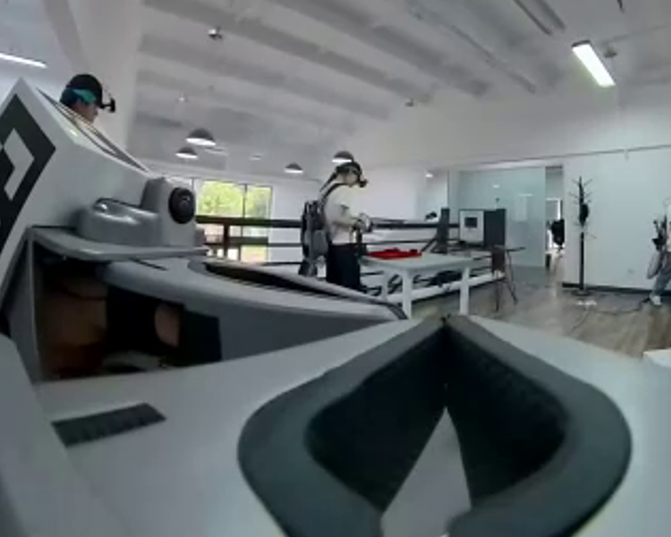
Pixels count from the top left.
the depth at point x=231, y=165 (m)? Reply in plain English.
5.93 m.

Is point x=661, y=37 less than 0.7 m from the camera? Return a boolean.
False

Find out if point x=629, y=47 is farther than 0.8 m from the camera
Return a boolean.
True

